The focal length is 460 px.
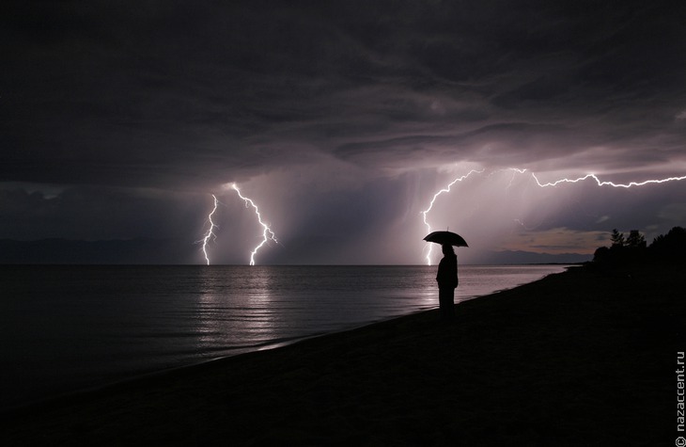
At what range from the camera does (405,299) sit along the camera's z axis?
1438 inches

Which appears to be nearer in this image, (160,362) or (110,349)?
(160,362)

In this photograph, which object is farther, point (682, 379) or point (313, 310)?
point (313, 310)

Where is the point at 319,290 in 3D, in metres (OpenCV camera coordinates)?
(-2.75, 7.98, 54.50)

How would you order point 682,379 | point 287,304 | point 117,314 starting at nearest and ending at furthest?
point 682,379
point 117,314
point 287,304

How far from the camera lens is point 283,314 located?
1027 inches

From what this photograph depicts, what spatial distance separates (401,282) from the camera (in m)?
74.4

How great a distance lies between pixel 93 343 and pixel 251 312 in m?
11.4

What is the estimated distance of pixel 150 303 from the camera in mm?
35438

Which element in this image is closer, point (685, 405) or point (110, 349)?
point (685, 405)

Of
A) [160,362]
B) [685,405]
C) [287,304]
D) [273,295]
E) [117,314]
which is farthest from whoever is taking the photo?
[273,295]

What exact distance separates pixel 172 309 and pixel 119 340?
13.5 m

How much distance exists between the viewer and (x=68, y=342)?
56.4ft

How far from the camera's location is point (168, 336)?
711 inches

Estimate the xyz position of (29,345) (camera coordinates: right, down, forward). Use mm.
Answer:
(-11374, 4434, 16547)

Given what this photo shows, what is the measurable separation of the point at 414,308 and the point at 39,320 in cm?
2103

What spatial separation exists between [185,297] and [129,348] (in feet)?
90.7

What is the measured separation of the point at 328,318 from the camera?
78.6 feet

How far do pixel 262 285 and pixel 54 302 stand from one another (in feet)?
109

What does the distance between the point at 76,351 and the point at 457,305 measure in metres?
18.2

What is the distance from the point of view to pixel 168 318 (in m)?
24.7

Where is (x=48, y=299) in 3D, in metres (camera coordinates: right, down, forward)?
(-25.48, 6.58, 39.44)

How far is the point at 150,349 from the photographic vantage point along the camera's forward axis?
49.8 ft
